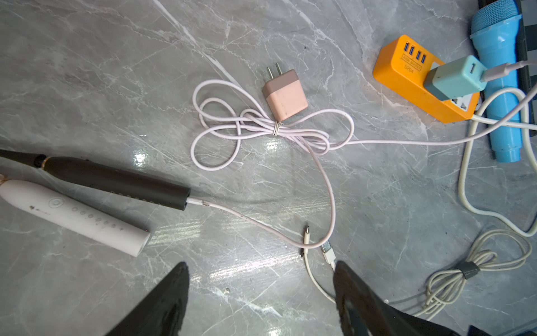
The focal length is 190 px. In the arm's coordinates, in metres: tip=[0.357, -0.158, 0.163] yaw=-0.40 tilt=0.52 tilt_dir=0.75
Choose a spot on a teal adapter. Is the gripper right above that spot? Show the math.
Teal adapter: pixel (452, 81)
Where the gripper would land: (238, 211)
Error right in the picture ≈ 0.255 m
Error up in the picture ≈ 0.146 m
Picture right, in the arm's axes = (cos(yaw), sin(yaw)) = (cos(-0.40), sin(-0.40)) = (0.921, -0.389)
Picture up, in the arm's axes = (-sin(yaw), cos(yaw)) = (0.389, 0.921)
Move = error right × picture right + error up × picture up = 0.255 × (0.921, -0.389) + 0.146 × (0.389, 0.921) = (0.292, 0.035) m
New position = tip + move = (0.357, -0.158) + (0.292, 0.035) = (0.649, -0.123) m
Distance to move = √(0.292² + 0.035²) = 0.294 m
Lined up (within 0.02 m)? 0.294 ≥ 0.02, so no
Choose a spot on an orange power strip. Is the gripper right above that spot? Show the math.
Orange power strip: pixel (405, 62)
Where the gripper would land: (238, 211)
Error right in the picture ≈ 0.222 m
Error up in the picture ≈ 0.179 m
Picture right, in the arm's axes = (cos(yaw), sin(yaw)) = (cos(-0.40), sin(-0.40)) = (0.921, -0.389)
Picture up, in the arm's axes = (-sin(yaw), cos(yaw)) = (0.389, 0.921)
Move = error right × picture right + error up × picture up = 0.222 × (0.921, -0.389) + 0.179 × (0.389, 0.921) = (0.274, 0.079) m
New position = tip + move = (0.357, -0.158) + (0.274, 0.079) = (0.631, -0.079) m
Distance to move = √(0.274² + 0.079²) = 0.285 m
Lined up (within 0.02 m)? 0.285 ≥ 0.02, so no
